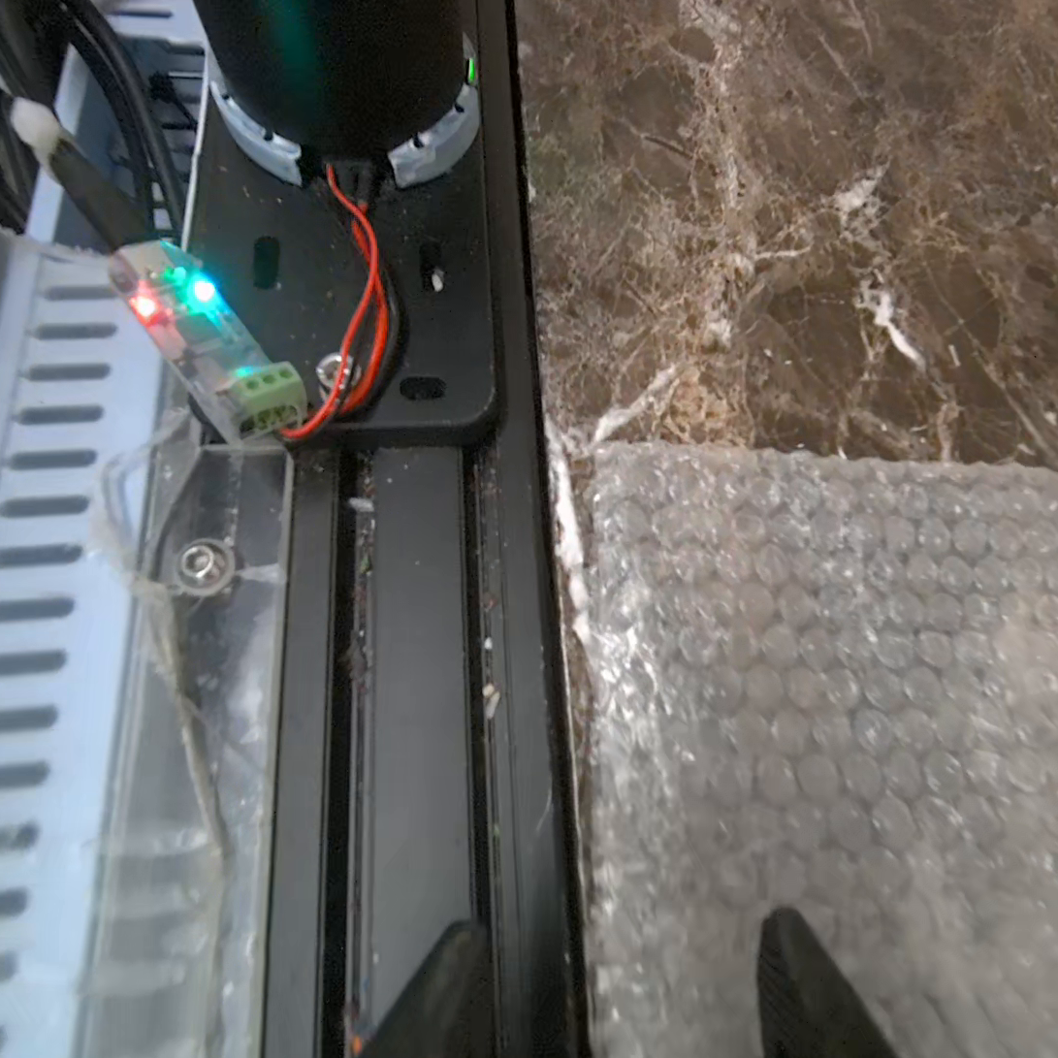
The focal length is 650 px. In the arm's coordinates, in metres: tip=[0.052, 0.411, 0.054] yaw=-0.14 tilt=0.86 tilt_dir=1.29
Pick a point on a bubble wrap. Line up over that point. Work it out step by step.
Bubble wrap: pixel (1016, 717)
Going straight down, the gripper lands at: (590, 923)
Gap right in the image ≈ 0.108 m
Gap up in the image ≈ 0.044 m
Image right, in the arm's axes = (cos(yaw), sin(yaw)) = (cos(-0.14), sin(-0.14)) = (0.990, -0.140)
Image up, in the arm's axes = (-sin(yaw), cos(yaw)) = (0.140, 0.990)
Move = gap right × image right + gap up × image up = 0.108 × (0.990, -0.140) + 0.044 × (0.140, 0.990) = (0.113, 0.028) m
Goal = tip + move = (0.052, 0.411) + (0.113, 0.028) = (0.165, 0.439) m
Length of the move = √(0.113² + 0.028²) = 0.116 m
Already lined up (within 0.02 m)? 0.116 ≥ 0.02, so no
